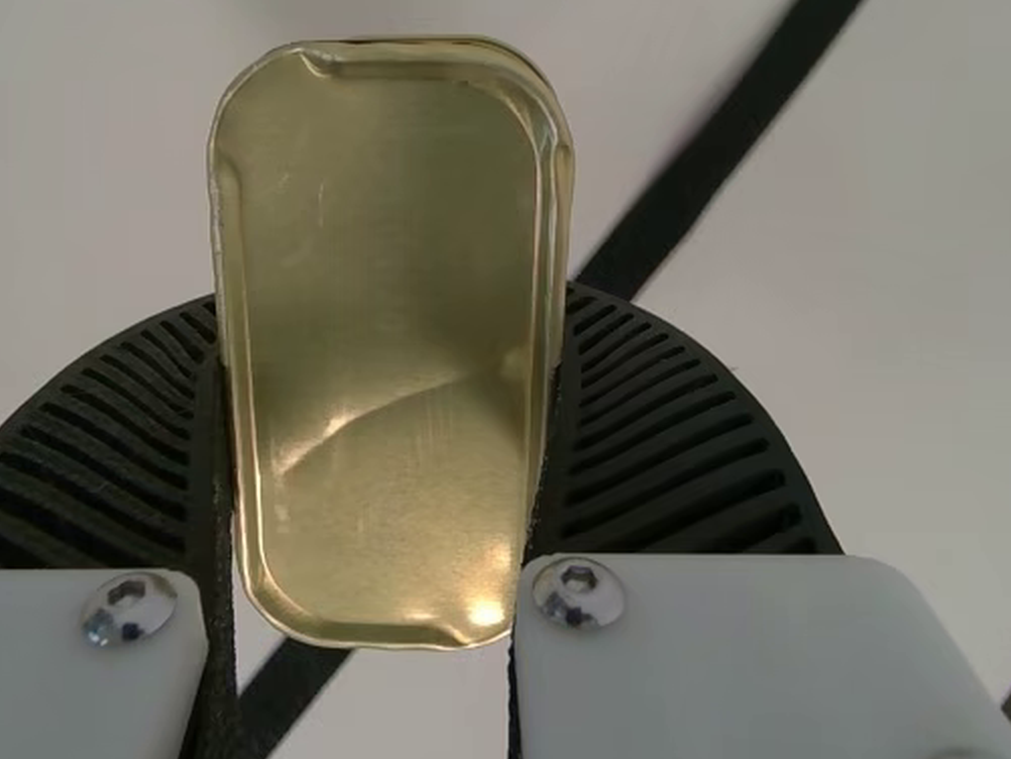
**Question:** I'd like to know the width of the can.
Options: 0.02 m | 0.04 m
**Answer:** 0.04 m

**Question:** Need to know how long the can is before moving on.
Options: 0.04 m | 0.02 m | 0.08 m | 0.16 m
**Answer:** 0.08 m

